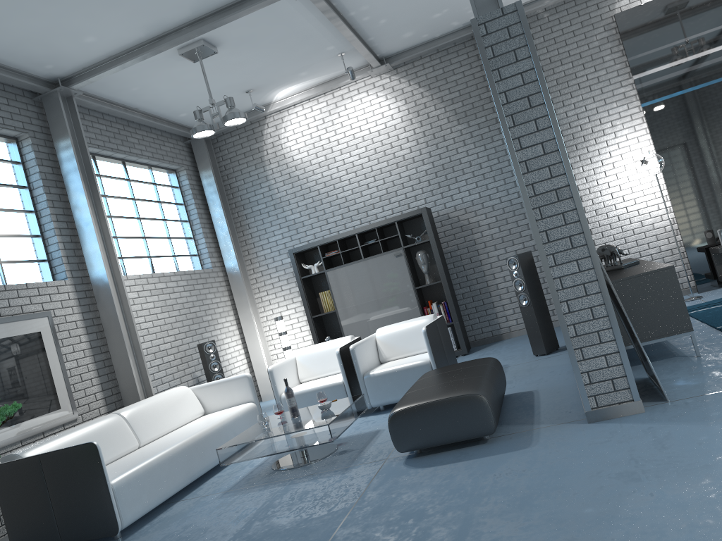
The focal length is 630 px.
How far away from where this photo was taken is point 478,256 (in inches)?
325

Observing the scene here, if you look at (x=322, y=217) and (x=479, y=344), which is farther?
(x=322, y=217)

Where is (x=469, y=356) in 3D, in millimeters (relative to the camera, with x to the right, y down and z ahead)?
(1328, 1045, 7624)

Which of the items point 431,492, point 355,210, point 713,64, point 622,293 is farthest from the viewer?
point 355,210

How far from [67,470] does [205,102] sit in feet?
17.4

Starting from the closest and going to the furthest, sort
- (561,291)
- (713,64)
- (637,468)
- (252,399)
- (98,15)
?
(637,468) → (561,291) → (98,15) → (252,399) → (713,64)

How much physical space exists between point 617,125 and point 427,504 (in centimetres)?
617

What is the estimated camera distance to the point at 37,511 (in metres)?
4.09

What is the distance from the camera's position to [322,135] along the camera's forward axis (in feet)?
28.7

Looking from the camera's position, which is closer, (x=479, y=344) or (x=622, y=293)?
(x=622, y=293)

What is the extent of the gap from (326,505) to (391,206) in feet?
18.0

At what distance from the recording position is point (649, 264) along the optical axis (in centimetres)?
512

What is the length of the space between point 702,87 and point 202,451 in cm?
677

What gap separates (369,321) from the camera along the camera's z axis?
8.08 meters

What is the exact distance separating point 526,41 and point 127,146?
551 centimetres

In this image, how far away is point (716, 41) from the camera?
7.25m

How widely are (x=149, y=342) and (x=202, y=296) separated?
1425 mm

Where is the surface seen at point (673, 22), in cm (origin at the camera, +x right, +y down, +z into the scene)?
(368, -293, 736)

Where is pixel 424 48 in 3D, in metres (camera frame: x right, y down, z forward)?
(0.82, -2.89, 8.11)

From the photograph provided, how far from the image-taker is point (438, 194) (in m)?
8.35

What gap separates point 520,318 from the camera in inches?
320

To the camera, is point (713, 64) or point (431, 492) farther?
point (713, 64)

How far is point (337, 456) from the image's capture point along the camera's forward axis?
4.55 m
